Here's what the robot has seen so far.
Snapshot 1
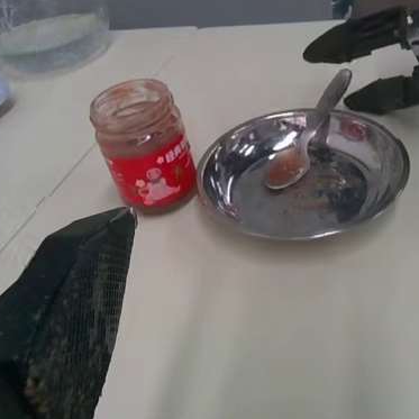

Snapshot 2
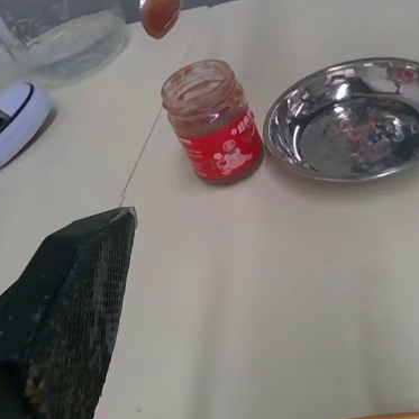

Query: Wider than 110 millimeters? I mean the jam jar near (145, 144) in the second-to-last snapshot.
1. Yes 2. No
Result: 2. No
